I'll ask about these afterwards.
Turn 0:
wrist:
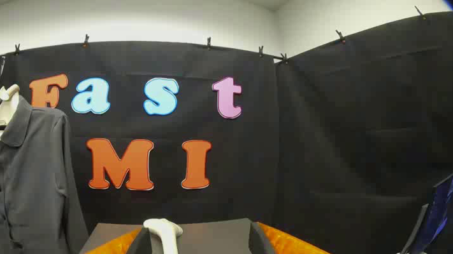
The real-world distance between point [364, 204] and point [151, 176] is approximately 4.1 ft.
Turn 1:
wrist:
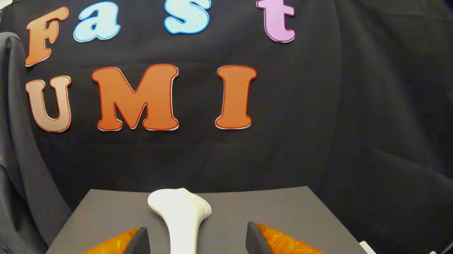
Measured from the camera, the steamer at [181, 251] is 0.7 ft away.
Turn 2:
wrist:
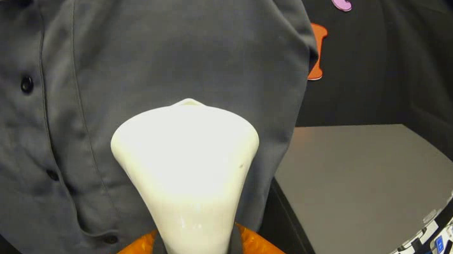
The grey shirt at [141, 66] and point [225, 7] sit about 0.3 ft from each other.
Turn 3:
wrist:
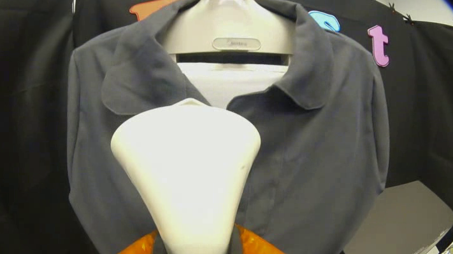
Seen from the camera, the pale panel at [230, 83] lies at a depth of 0.7 ft.
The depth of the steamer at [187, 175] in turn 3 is 0.4 ft.
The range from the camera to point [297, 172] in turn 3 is 0.7 ft.
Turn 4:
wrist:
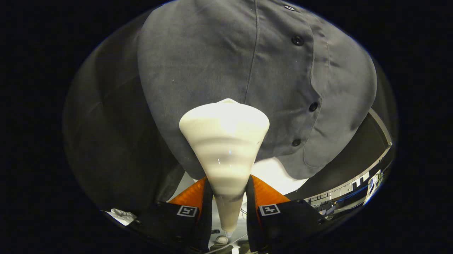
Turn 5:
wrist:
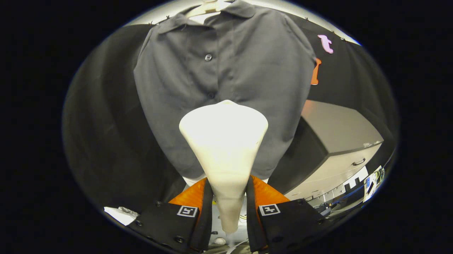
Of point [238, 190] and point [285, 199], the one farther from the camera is point [238, 190].
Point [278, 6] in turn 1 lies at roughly 2.9 ft from the camera.
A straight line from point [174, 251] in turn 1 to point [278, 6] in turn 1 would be 3.9 ft long.
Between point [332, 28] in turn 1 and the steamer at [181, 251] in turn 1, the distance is 4.4 ft.
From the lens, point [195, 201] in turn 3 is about 0.4 ft away.
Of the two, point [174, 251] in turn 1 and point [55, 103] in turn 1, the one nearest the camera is point [174, 251] in turn 1.
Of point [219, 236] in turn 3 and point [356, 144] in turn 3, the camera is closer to point [219, 236] in turn 3.
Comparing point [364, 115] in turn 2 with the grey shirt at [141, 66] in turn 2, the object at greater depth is point [364, 115] in turn 2.
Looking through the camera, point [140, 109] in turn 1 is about 2.8 ft away.
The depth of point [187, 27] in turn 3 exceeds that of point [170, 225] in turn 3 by 0.3 ft.
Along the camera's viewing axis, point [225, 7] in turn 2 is 0.5 ft out.
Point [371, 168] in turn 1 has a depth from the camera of 2.9 ft.
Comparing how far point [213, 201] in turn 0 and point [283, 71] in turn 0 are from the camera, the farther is point [283, 71] in turn 0.
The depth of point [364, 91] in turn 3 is 0.7 ft.
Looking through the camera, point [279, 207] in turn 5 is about 0.2 ft away.
